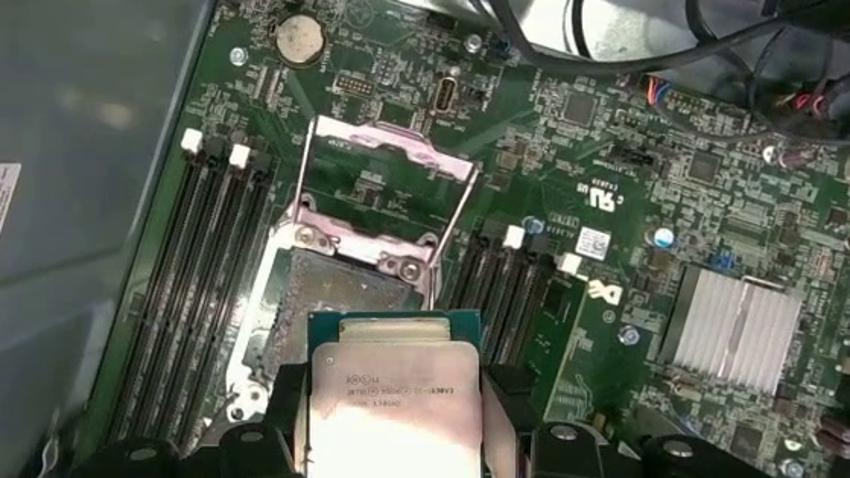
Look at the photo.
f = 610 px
What width must the gripper clear to close on the heatsink? I need it in inches.
Answer:
1.9 in
What distance is the heatsink from the camera at? I need it in inches.
Answer:
9.6 in
